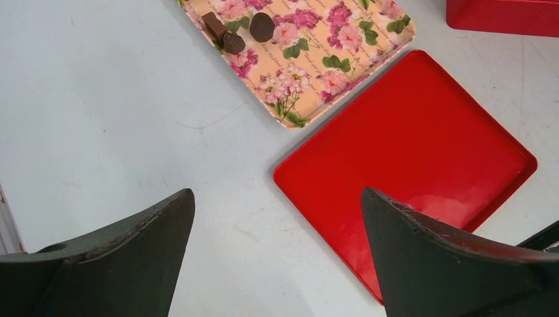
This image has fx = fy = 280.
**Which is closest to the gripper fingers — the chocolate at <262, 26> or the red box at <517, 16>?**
The chocolate.

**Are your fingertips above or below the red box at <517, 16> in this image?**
Below.

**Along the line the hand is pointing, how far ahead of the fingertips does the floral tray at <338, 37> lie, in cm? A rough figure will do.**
27cm.

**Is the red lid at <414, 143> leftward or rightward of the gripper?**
Right.

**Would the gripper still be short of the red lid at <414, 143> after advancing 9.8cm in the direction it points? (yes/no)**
Yes.

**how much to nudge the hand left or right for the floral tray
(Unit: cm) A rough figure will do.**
Right by 8cm.

